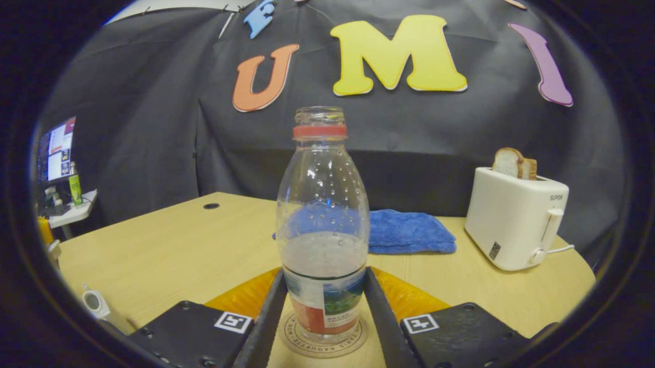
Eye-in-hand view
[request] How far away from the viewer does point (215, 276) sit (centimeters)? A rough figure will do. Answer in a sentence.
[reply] Seen from the camera, point (215, 276) lies at a depth of 24 cm.
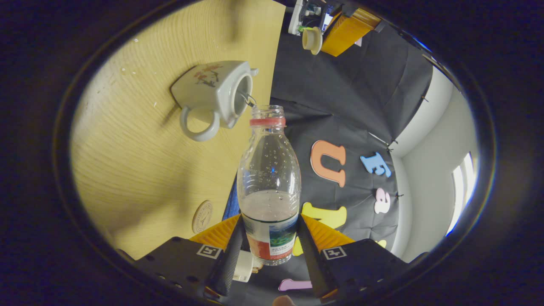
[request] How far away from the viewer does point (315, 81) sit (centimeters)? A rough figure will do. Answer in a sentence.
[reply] Seen from the camera, point (315, 81) lies at a depth of 80 cm.
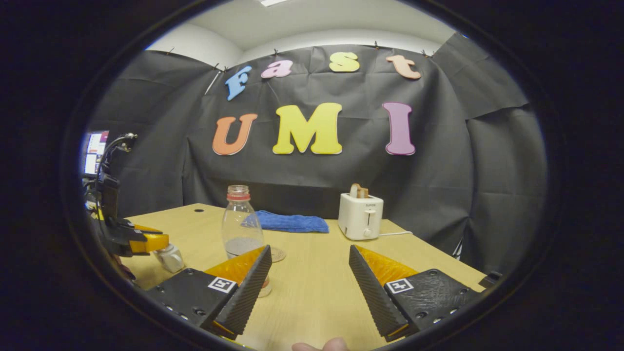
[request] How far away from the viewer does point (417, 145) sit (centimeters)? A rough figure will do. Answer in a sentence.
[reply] Seen from the camera, point (417, 145) lies at a depth of 62 cm.
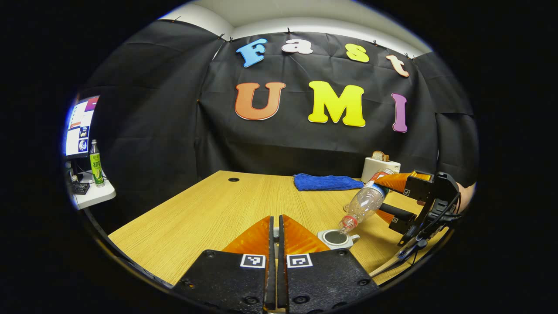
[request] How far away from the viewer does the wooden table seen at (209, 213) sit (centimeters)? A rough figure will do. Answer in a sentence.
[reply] Seen from the camera, the wooden table seen at (209, 213) lies at a depth of 31 cm.
